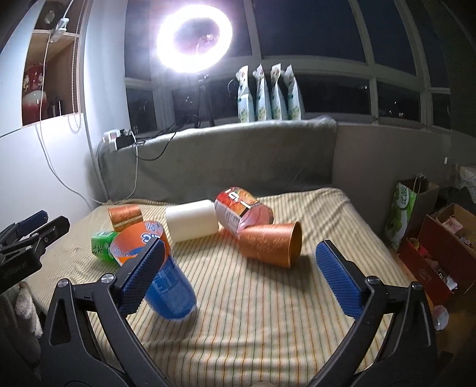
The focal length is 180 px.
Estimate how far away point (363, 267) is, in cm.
20.9
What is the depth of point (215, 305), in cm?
20.5
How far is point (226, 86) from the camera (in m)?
1.121
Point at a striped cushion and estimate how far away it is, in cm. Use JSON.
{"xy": [273, 324], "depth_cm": 16.8}
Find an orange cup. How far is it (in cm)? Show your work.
Position in the image: (270, 243)
Edges: (269, 224), (272, 264)
Apparent size = sqrt((272 - 269)^2 + (264 - 224)^2) = 40 px
Real size: about 5.7 cm
Distance from the camera = focal length * real size / apparent size = 180 * 5.7 / 40 = 25.6 cm
